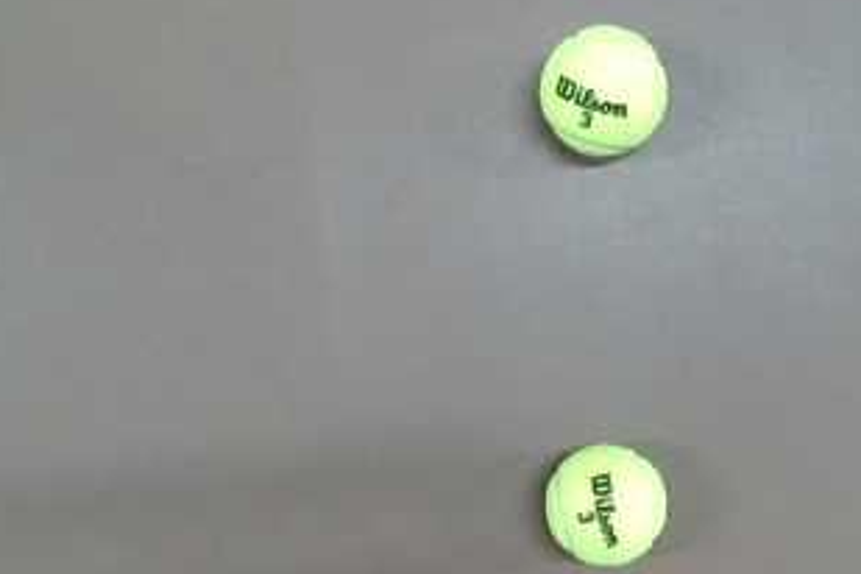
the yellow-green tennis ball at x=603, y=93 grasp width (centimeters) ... 6.6
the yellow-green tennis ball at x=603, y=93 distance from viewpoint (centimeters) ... 56.9
